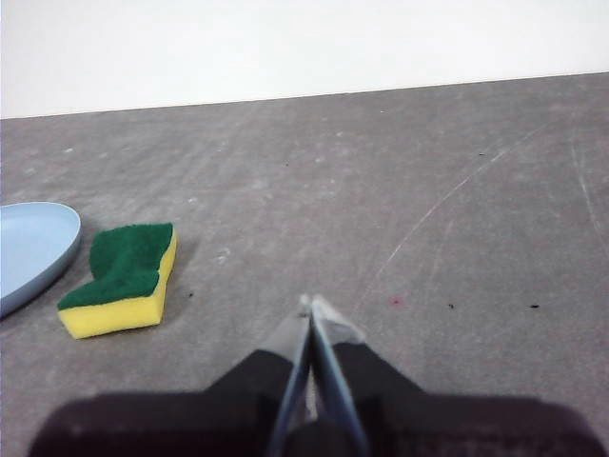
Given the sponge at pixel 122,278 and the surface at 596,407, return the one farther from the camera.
The sponge at pixel 122,278

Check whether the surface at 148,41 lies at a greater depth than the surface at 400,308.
Yep

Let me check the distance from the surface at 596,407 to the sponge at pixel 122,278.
~30.5 centimetres

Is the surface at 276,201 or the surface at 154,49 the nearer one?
The surface at 276,201

